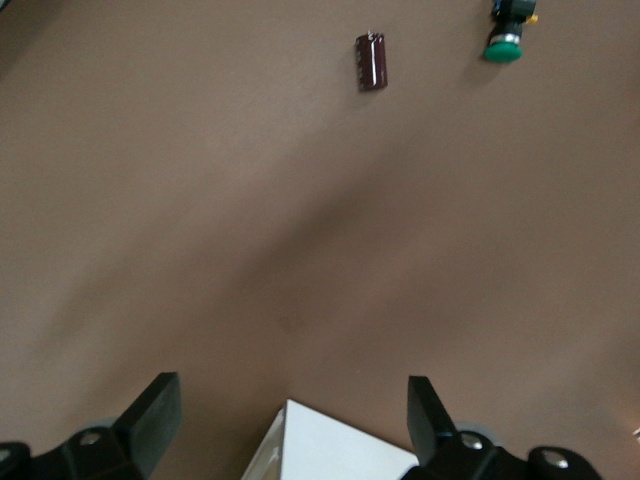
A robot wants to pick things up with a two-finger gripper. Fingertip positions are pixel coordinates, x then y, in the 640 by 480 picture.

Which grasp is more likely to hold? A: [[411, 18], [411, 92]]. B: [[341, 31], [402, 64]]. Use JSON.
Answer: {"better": "B", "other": "misses"}

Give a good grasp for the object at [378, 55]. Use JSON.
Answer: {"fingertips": [[349, 66], [394, 60]]}

